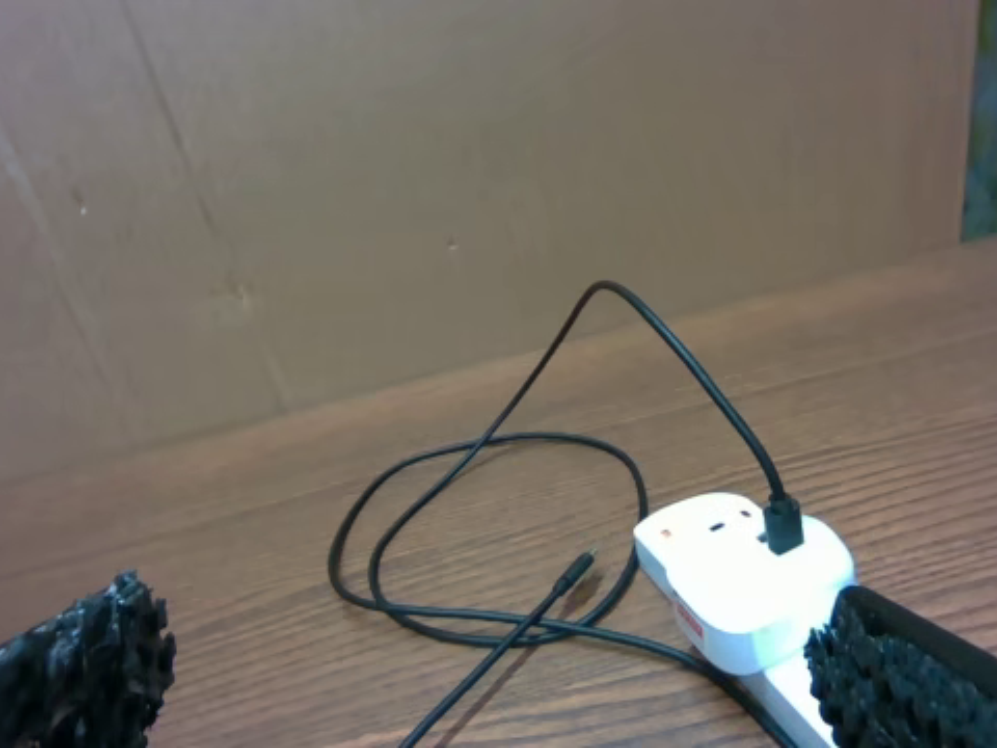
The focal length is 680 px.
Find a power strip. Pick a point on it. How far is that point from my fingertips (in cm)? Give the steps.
Where the fingertips would meet: at (502, 618), depth ≈ 9.5 cm
Power strip: at (750, 595), depth ≈ 25.4 cm
Ahead = object depth - fingertip depth = 25.4 - 9.5 = 15.9 cm
Right of the fingertips ≈ 9.4 cm
Down from the fingertips ≈ 5.0 cm
Straight-line distance = sqrt(ahead^2 + right^2 + down^2) = sqrt(15.9^2 + 9.4^2 + 5.0^2) = 19.1 cm
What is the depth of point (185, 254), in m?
0.585
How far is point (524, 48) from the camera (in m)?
0.545
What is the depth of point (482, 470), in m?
0.475
